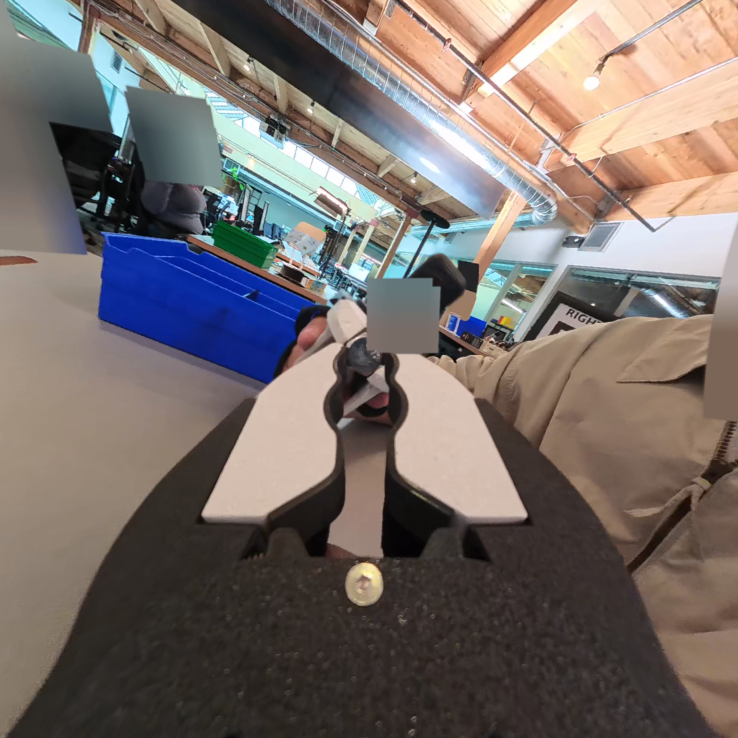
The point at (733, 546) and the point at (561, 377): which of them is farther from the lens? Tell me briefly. The more distant is the point at (561, 377).
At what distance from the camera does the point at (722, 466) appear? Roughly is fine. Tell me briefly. Depth: 27 cm.
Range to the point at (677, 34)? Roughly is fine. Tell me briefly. Estimated at 226 cm.
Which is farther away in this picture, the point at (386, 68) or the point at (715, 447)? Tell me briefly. My answer is the point at (386, 68).
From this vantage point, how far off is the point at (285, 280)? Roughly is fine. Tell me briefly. The depth is 164 cm.
